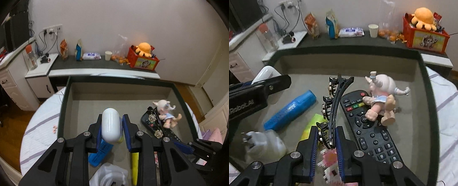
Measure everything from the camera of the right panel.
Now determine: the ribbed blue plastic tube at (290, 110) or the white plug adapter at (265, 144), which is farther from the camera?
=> the ribbed blue plastic tube
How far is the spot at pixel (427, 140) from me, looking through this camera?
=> 11.9 cm
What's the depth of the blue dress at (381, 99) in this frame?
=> 15.3 cm
